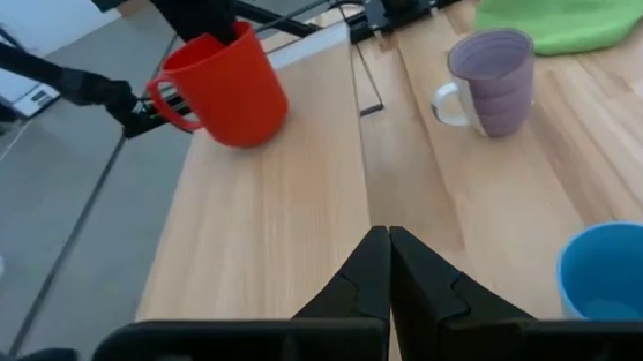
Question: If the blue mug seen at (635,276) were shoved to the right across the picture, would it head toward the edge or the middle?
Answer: the edge

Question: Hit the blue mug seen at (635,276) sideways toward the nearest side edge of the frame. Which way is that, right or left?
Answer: right

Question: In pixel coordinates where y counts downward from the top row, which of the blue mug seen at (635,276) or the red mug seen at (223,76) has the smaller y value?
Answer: the red mug

